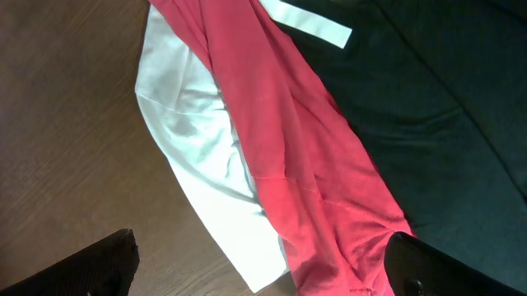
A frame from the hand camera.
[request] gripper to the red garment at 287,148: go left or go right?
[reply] right
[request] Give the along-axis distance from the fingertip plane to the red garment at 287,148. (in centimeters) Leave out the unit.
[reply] 12.6
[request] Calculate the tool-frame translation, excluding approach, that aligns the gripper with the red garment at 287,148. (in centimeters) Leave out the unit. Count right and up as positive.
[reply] [2.1, -2.1]
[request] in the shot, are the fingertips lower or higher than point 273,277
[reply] higher
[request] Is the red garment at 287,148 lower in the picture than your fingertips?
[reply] no
